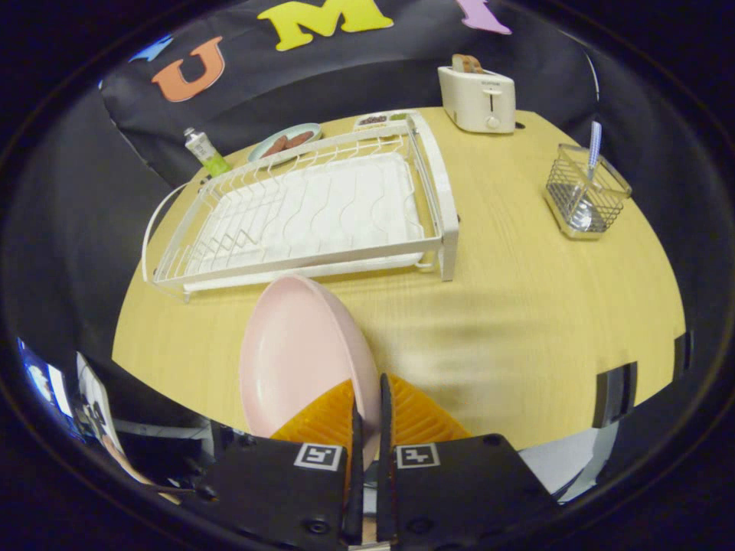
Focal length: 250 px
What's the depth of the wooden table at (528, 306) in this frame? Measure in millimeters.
212 mm

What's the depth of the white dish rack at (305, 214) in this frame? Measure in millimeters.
343 mm

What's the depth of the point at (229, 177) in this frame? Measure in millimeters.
374 mm

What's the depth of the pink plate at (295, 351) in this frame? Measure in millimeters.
212 mm

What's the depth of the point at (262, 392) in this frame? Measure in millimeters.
208 mm

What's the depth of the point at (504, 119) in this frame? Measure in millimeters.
318 mm

